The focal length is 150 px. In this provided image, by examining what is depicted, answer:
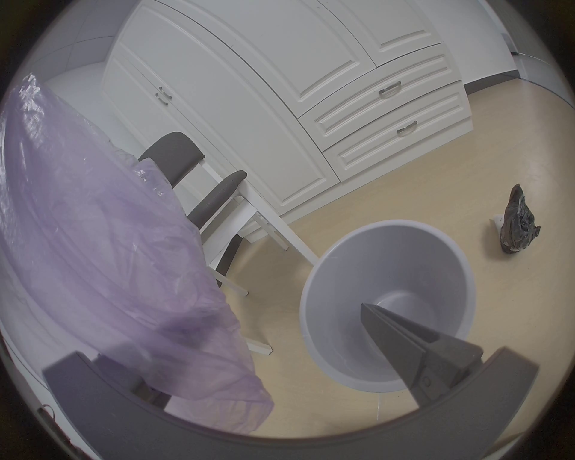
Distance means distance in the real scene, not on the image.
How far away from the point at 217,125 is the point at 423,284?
36.84 inches

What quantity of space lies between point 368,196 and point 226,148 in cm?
72.9

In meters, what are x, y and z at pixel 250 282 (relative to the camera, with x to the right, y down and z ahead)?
(-0.211, 0.294, 0.832)

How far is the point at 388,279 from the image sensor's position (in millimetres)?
291

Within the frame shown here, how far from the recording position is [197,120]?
606mm

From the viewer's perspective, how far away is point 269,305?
0.608m

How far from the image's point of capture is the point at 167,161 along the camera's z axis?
48.9 centimetres

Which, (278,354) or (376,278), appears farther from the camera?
(278,354)

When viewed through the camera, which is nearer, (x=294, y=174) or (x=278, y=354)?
(x=278, y=354)

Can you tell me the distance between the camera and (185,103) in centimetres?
54.1

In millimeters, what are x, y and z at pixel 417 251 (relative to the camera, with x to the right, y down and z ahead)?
(202, 33, 197)

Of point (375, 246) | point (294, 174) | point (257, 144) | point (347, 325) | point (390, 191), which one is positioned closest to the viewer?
point (375, 246)

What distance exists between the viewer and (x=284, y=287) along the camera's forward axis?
0.626m

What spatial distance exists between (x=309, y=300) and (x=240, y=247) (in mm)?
1177

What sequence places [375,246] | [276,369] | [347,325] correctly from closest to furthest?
[375,246], [347,325], [276,369]

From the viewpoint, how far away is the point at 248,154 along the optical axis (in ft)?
2.333

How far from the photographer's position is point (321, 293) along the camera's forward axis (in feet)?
0.834

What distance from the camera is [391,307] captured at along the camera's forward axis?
0.309m

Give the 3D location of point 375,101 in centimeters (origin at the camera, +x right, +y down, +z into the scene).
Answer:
(34.9, -51.1, 45.5)

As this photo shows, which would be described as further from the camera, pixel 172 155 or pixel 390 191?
pixel 390 191

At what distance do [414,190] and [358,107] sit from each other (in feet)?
1.301

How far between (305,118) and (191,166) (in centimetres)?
50.9

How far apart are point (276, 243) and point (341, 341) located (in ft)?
2.402
